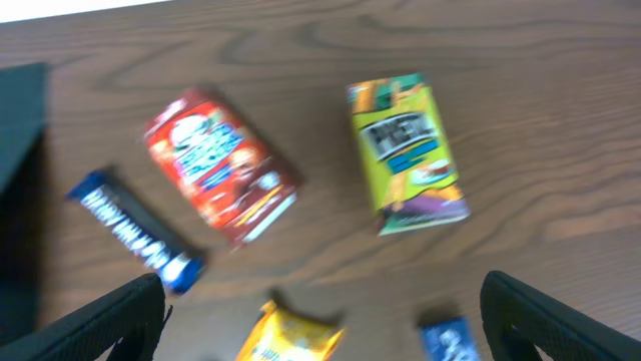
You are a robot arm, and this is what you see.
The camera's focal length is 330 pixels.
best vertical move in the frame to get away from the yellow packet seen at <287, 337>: up
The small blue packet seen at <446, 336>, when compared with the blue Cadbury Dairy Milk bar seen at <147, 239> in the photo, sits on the right.
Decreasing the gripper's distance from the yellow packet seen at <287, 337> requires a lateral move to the left.
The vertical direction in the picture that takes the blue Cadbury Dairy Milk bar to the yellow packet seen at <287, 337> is down.
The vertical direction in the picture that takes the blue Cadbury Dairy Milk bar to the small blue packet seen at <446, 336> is down.
